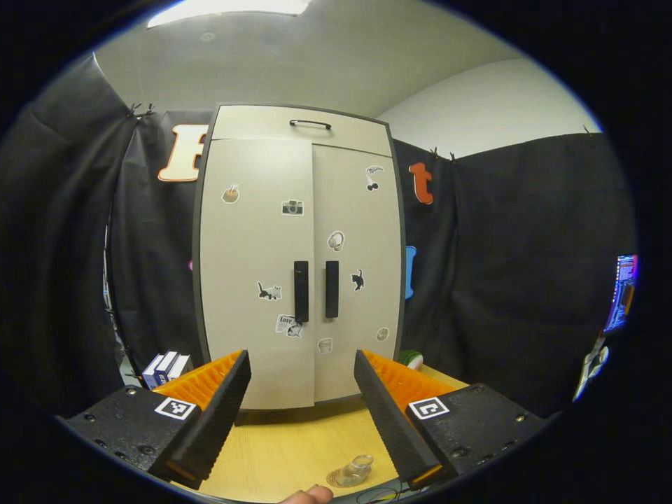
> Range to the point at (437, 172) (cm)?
112.3 centimetres
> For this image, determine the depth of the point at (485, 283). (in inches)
37.8 inches
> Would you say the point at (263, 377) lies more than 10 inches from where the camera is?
Yes
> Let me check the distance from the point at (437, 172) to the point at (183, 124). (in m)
1.302 metres
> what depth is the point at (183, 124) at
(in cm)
62.6 centimetres
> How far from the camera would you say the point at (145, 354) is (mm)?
548 millimetres
